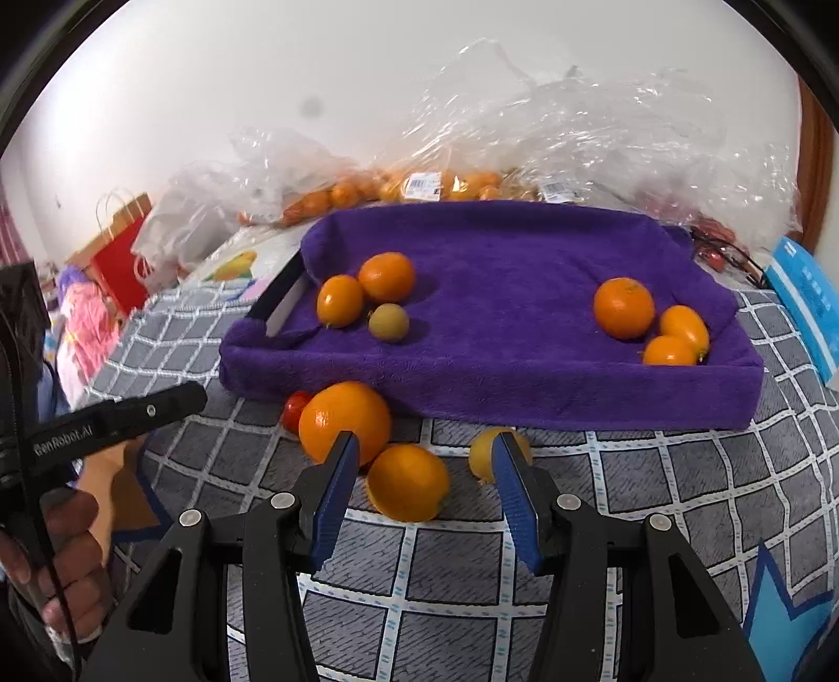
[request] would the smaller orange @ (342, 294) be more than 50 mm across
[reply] No
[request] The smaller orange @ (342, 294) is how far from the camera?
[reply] 205 mm
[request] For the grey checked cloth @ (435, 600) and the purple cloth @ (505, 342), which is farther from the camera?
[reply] The purple cloth
